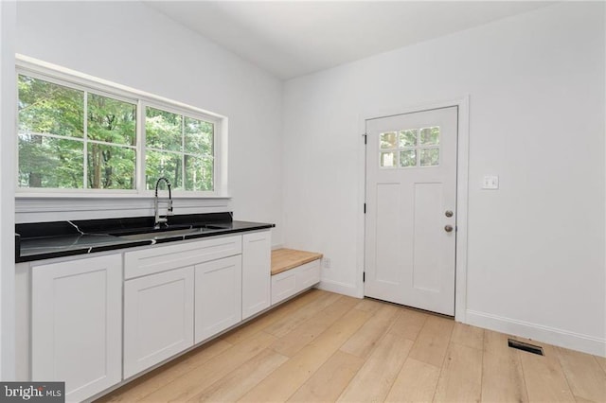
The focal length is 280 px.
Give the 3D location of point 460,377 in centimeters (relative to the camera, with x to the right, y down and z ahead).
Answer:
(102, 114, 179)

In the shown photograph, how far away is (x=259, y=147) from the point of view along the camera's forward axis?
339cm

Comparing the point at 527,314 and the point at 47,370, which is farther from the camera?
the point at 527,314

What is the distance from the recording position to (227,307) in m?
2.21

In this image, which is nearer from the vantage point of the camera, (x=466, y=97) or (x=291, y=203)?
(x=466, y=97)

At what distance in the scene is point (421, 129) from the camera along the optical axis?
2771 mm

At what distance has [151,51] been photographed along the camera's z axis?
2277mm

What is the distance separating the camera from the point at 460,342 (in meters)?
2.21

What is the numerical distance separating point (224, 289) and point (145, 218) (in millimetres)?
896

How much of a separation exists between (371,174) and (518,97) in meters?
1.41

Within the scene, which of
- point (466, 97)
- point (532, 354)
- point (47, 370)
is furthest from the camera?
point (466, 97)

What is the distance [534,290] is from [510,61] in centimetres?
193

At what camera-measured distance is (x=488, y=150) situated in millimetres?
2449

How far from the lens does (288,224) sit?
370 centimetres

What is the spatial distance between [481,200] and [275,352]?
219cm

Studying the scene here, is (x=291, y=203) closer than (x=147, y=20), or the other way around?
(x=147, y=20)

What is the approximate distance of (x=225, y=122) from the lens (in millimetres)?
2979

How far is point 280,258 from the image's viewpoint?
3.17 m

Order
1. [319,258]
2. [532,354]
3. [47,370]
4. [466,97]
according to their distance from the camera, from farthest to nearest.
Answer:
[319,258], [466,97], [532,354], [47,370]

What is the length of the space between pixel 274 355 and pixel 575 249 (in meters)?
2.44

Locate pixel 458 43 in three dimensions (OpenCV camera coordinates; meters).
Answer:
(1.45, -1.48, 2.57)

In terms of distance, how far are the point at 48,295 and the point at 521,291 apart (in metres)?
3.22

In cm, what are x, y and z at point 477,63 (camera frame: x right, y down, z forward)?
(158, -124, 249)
